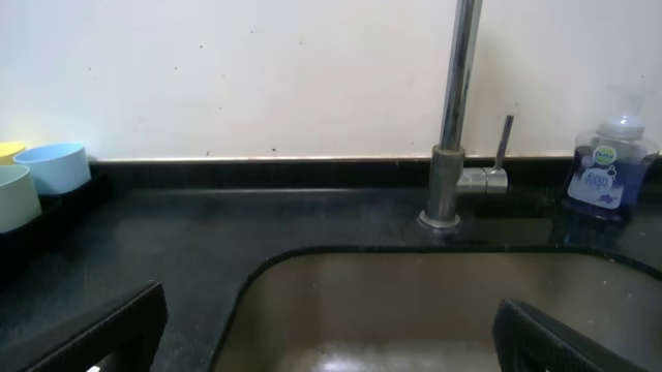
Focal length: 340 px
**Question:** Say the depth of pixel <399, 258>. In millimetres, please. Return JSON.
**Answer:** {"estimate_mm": 397}

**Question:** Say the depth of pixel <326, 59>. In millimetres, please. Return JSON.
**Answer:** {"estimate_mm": 483}

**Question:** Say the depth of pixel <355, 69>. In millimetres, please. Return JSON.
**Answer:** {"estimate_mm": 487}

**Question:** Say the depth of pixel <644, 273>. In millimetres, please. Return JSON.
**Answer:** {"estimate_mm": 365}

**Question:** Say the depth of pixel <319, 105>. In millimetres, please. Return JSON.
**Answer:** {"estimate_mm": 511}

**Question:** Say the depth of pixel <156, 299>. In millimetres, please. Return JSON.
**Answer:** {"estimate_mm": 92}

